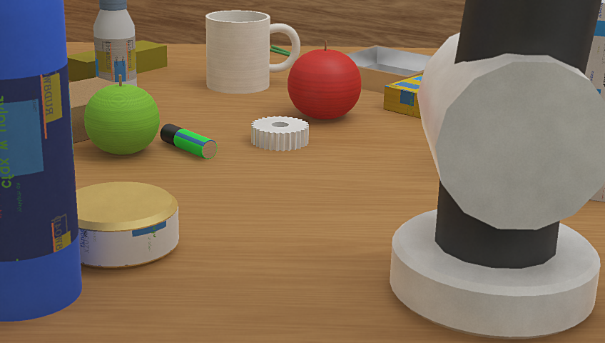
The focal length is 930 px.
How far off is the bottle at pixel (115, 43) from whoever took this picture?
About 40.1 in
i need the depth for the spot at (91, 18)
About 190.4 in
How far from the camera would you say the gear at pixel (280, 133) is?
About 34.1 in
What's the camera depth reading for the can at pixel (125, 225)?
About 24.3 in
